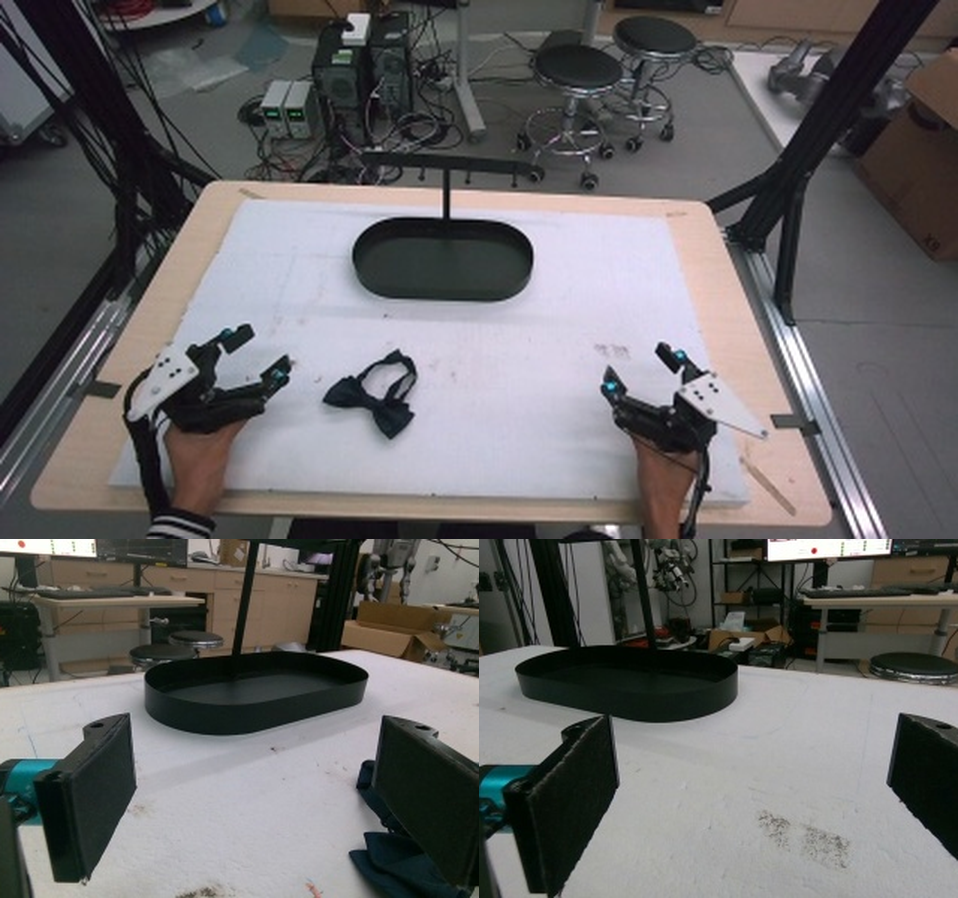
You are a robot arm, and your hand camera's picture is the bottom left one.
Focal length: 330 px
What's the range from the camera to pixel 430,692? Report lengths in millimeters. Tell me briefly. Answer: Pixel 430,692 lies at roughly 479 millimeters from the camera.
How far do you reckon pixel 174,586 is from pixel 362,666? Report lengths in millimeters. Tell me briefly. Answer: The direct distance between pixel 174,586 and pixel 362,666 works out to 2315 millimeters.
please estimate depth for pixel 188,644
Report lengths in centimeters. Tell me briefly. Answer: In camera coordinates, pixel 188,644 has a depth of 177 centimeters.
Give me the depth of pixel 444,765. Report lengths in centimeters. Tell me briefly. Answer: Relative to the camera, pixel 444,765 sits at a depth of 8 centimeters.
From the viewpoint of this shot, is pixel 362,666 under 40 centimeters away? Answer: no
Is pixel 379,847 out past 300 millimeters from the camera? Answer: no
